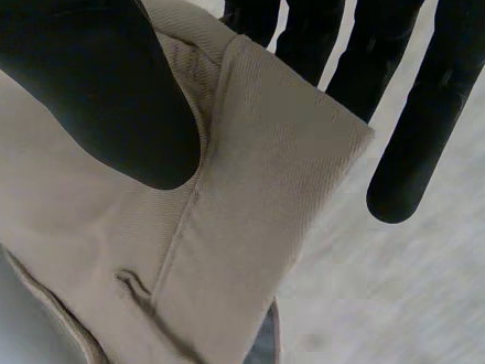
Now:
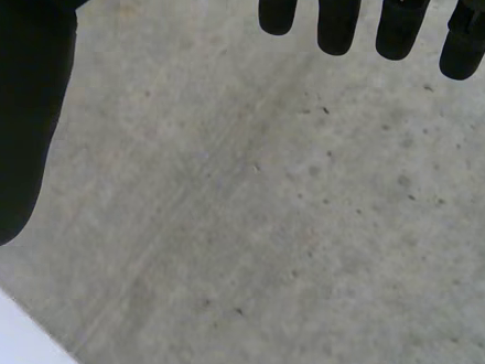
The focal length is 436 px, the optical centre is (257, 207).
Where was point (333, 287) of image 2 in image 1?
[409, 243]
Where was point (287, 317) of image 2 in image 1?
[365, 262]
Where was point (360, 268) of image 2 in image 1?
[437, 230]
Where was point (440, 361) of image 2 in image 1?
out of view
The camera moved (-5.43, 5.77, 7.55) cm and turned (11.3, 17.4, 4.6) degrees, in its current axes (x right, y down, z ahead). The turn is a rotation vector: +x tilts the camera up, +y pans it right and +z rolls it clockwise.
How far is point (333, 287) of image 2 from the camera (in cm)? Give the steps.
In image 1: (409, 243)
Lens distortion: small
Corrected for the turn = (409, 243) rotated by (-11.3, -17.4, -4.6) degrees = (279, 321)
Parallax in x = 279 - 333 = -54 px
Pixels from centre = 279 - 257 = 22 px
Depth = (focal length * move right - pixels from centre * move ahead) / parallax = (436 * (-5.43) - 22 * 7.55) / (-54) = (-2367.48 - 166.1) / (-54) = -2533.58 / (-54) = 46.9 cm
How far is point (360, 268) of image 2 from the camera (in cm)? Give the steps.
In image 1: (437, 230)
Lens distortion: small
Corrected for the turn = (437, 230) rotated by (-11.3, -17.4, -4.6) degrees = (302, 305)
Parallax in x = 302 - 360 = -58 px
Pixels from centre = 302 - 257 = 45 px
Depth = (focal length * move right - pixels from centre * move ahead) / parallax = (436 * (-5.43) - 45 * 7.55) / (-58) = (-2367.48 - 339.75) / (-58) = -2707.23 / (-58) = 46.7 cm
